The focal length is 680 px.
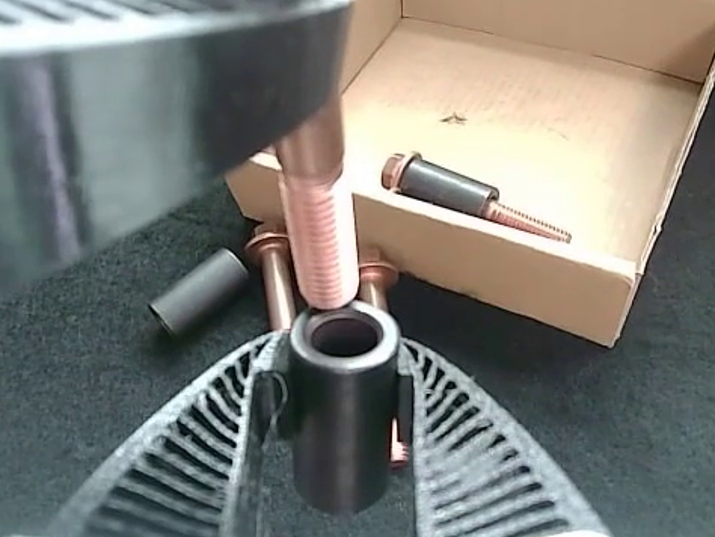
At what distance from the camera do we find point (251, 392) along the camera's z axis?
0.111 metres

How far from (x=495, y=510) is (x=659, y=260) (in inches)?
7.73

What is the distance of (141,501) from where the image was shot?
8.9 centimetres

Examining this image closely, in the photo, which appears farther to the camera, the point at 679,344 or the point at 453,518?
the point at 679,344

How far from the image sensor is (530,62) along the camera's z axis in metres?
0.326

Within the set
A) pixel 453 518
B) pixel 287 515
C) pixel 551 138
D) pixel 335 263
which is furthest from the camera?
pixel 551 138

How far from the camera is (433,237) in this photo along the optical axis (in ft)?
0.762

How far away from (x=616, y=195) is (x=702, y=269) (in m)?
0.042

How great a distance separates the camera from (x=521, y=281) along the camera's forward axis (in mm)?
229

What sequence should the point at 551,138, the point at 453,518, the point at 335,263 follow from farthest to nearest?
the point at 551,138 > the point at 335,263 > the point at 453,518

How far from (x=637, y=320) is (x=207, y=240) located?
17.1 centimetres

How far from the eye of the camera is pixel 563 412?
8.91 inches

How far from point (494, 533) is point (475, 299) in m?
0.173

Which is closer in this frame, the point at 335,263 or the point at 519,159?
the point at 335,263

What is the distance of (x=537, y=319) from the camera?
244mm

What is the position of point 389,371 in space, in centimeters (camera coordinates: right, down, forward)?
(0.5, 1.7, 11.5)

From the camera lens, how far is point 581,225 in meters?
0.264

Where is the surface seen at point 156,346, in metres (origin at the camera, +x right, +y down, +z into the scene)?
(-0.076, 0.029, 0.260)

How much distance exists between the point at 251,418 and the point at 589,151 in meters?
0.225

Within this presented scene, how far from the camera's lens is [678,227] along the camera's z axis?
0.264 metres

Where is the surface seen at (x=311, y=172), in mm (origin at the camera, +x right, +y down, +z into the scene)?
(-7, -15, 104)
